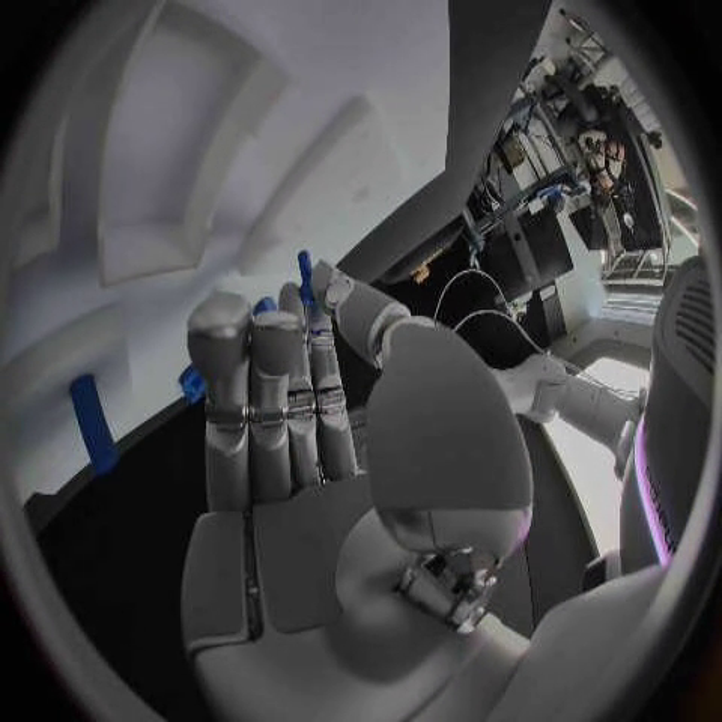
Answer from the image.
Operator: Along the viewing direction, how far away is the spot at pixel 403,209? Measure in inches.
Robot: 8.9 in
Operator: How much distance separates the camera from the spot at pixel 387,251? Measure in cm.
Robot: 39.5 cm
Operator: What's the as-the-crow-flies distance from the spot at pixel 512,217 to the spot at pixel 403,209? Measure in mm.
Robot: 997 mm
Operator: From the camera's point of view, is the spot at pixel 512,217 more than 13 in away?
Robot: yes
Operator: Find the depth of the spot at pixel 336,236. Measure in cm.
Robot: 17.6 cm
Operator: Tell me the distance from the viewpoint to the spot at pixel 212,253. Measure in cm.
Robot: 8.7 cm
